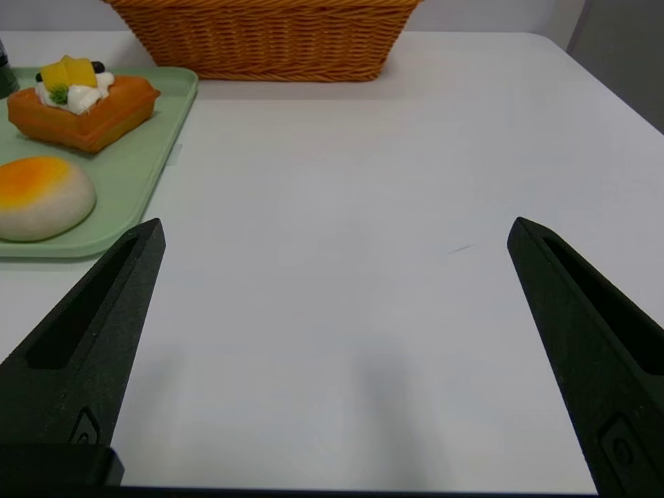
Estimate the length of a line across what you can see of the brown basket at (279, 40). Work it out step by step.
Actual size ≈ 23.4 cm
Edge pixels: (140, 40), (395, 40)
Size in pixels = 395 − 140 = 255 px
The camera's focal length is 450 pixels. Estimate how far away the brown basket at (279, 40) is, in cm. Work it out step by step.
Distance from the camera = focal length × actual size ÷ size in pixels = 450 × 23.4 ÷ 255 = 41.3 cm
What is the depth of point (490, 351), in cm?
21.4
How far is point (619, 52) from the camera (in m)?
0.569
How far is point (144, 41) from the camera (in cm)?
41.5
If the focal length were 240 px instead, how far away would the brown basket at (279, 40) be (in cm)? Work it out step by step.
Distance from the camera = focal length × actual size ÷ size in pixels = 240 × 23.4 ÷ 255 = 22.0 cm
